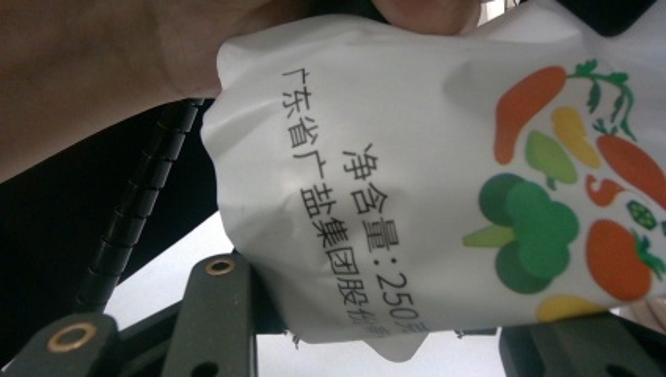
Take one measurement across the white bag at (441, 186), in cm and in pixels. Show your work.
Physical size: about 6.0 cm
Endpoints: (431, 36), (451, 329)
Size in the image = sqrt((451 - 431)^2 + (329 - 36)^2) = 294 px
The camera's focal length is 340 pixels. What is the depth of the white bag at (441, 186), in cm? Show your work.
Depth = focal length * physical size / size in the image = 340 * 6.0 / 294 = 6.9 cm
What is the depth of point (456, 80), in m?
0.07
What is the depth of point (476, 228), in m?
0.06
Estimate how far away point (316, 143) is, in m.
0.07
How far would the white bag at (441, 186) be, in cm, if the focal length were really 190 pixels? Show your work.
Depth = focal length * physical size / size in the image = 190 * 6.0 / 294 = 3.9 cm
